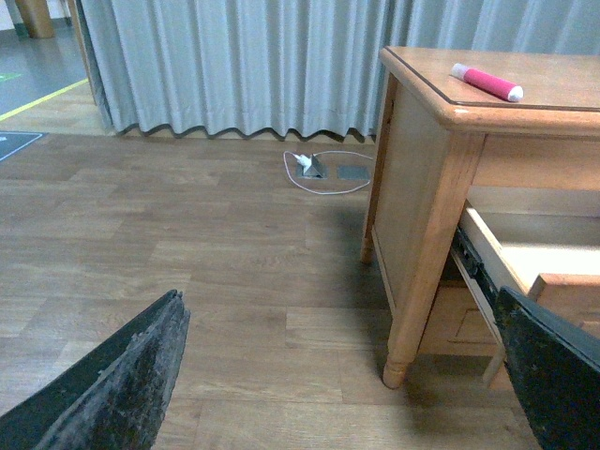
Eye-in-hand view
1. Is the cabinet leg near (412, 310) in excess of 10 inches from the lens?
Yes
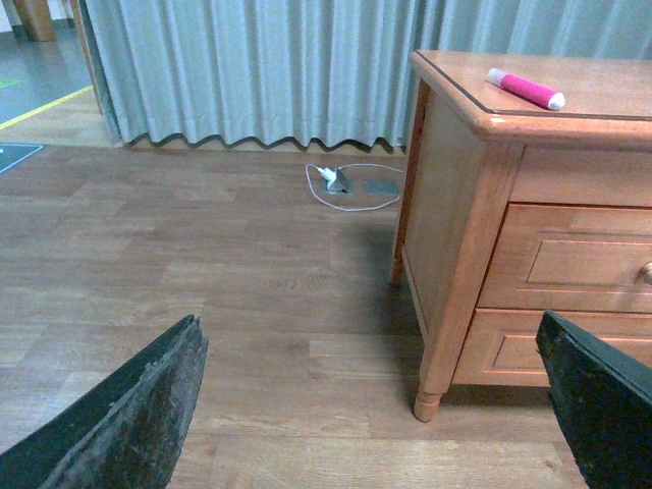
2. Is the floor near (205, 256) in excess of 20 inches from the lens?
Yes
